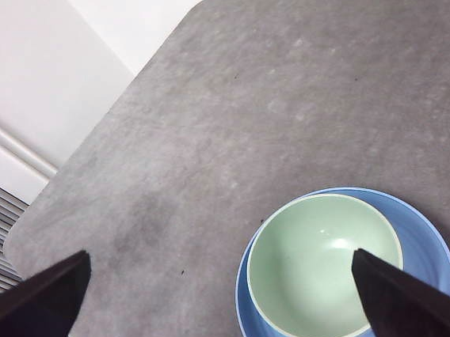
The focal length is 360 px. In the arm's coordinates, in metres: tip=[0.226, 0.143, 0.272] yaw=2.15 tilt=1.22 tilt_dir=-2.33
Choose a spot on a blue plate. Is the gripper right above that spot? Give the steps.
Blue plate: at (429, 243)
Spot straight below the gripper: below the picture
Offset right in the picture ≈ 0.073 m
Offset up in the picture ≈ 0.116 m
Picture right, in the arm's axes = (cos(yaw), sin(yaw)) = (cos(2.15), sin(2.15)) = (-0.547, 0.837)
Picture up, in the arm's axes = (-sin(yaw), cos(yaw)) = (-0.837, -0.547)
Move = offset right × picture right + offset up × picture up = 0.073 × (-0.547, 0.837) + 0.116 × (-0.837, -0.547) = (-0.137, -0.002) m
New position = tip + move = (0.226, 0.143) + (-0.137, -0.002) = (0.089, 0.141) m
Length of the move = √((-0.137)² + (-0.002)²) = 0.137 m
Lined up (within 0.02 m)? 0.137 ≥ 0.02, so no
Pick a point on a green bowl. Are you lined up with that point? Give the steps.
Green bowl: at (323, 263)
Spot straight below the gripper: below the picture
Offset right in the picture ≈ -0.022 m
Offset up in the picture ≈ 0.127 m
Picture right, in the arm's axes = (cos(yaw), sin(yaw)) = (cos(2.15), sin(2.15)) = (-0.547, 0.837)
Picture up, in the arm's axes = (-sin(yaw), cos(yaw)) = (-0.837, -0.547)
Move = offset right × picture right + offset up × picture up = -0.022 × (-0.547, 0.837) + 0.127 × (-0.837, -0.547) = (-0.094, -0.088) m
New position = tip + move = (0.226, 0.143) + (-0.094, -0.088) = (0.132, 0.055) m
Length of the move = √((-0.094)² + (-0.088)²) = 0.129 m
Lined up (within 0.02 m)? 0.129 ≥ 0.02, so no
